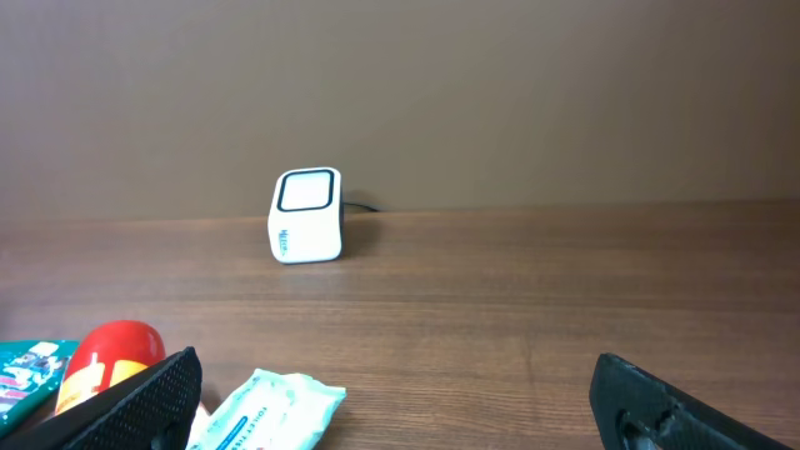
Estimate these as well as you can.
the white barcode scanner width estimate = 9.2 cm
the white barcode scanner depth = 49.9 cm
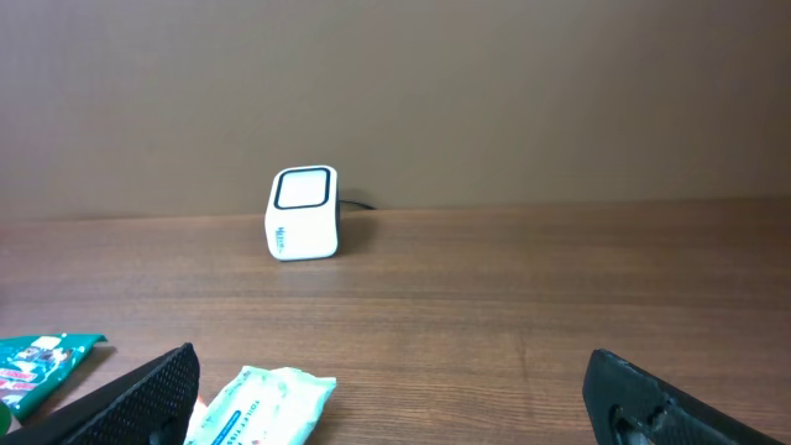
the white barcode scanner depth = 50.8 cm
